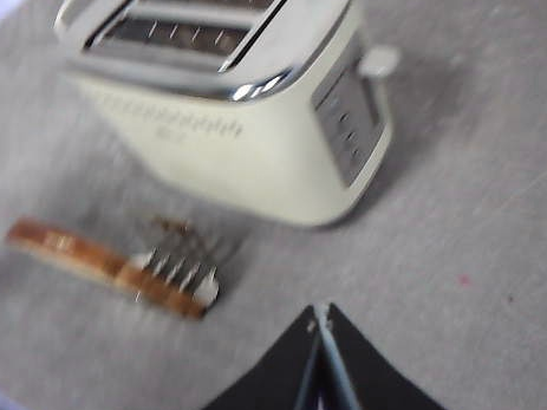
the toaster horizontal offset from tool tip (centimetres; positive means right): -6.0
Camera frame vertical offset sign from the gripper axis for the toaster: up
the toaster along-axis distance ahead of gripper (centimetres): 26.7
